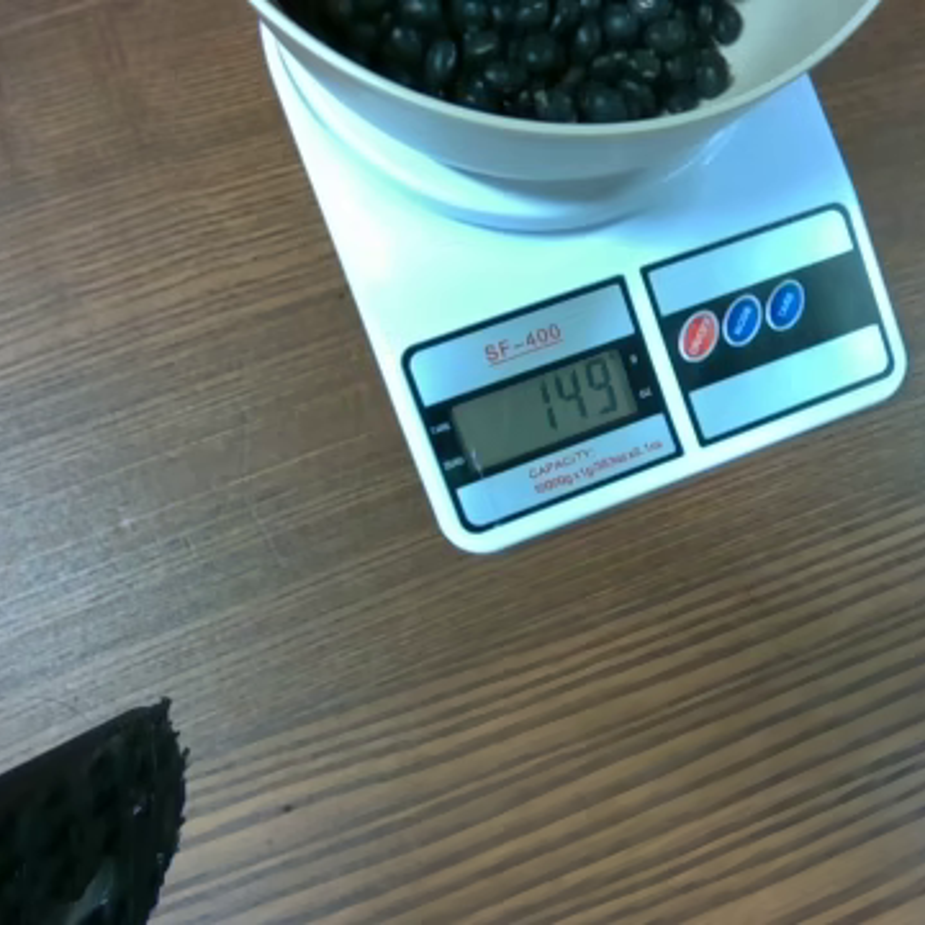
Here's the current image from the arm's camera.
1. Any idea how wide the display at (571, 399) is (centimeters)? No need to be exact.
Roughly 2 cm
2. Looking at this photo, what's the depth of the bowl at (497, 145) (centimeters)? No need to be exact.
Roughly 17 cm
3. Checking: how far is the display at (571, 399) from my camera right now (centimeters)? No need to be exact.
Roughly 24 cm
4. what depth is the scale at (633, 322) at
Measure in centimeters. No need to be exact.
Roughly 24 cm
